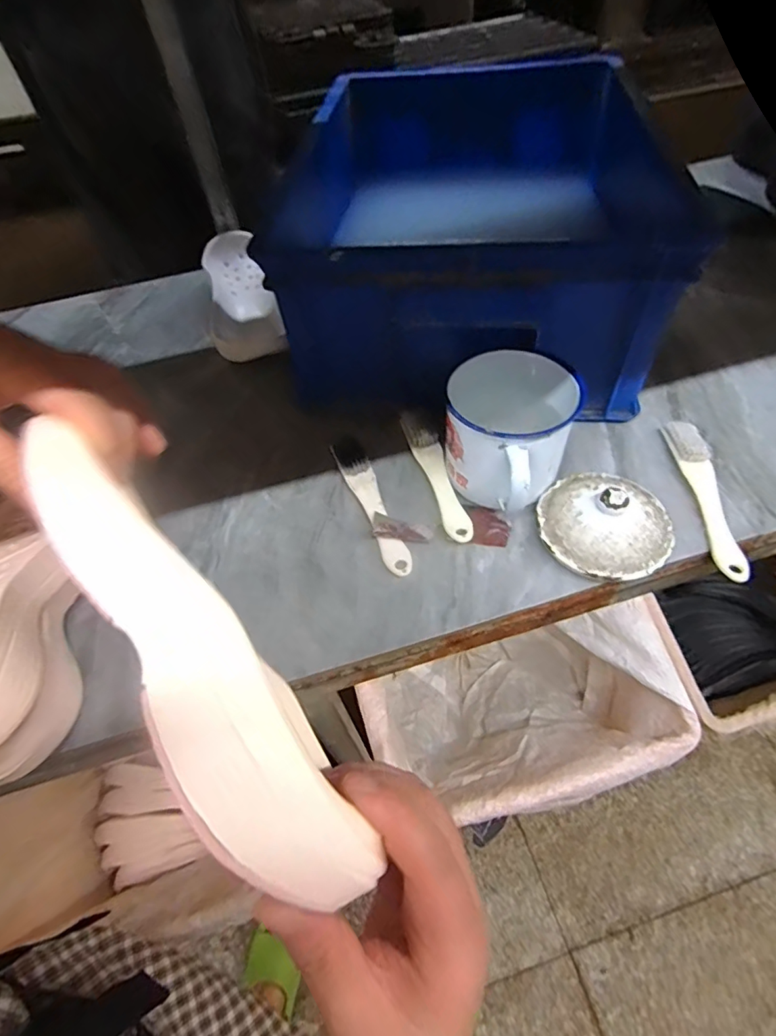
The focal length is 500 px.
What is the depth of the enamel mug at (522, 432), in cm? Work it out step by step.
Edges: (513, 350), (513, 513)
Actual size across the line of sight ≈ 13.4 cm
Apparent size = 513 - 350 = 163 px
Distance from the camera = focal length · actual size / apparent size = 500 · 13.4 / 163 = 41.1 cm
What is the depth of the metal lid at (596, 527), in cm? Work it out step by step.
Edges: (537, 525), (672, 525)
Actual size across the line of sight ≈ 10.6 cm
Apparent size = 672 - 537 = 135 px
Distance from the camera = focal length · actual size / apparent size = 500 · 10.6 / 135 = 39.3 cm
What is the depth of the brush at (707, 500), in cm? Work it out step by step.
Edges: (677, 421), (744, 583)
Actual size across the line of sight ≈ 14.5 cm
Apparent size = √((744 - 677)² + (583 - 421)²) = 175 px
Distance from the camera = focal length · actual size / apparent size = 500 · 14.5 / 175 = 41.4 cm
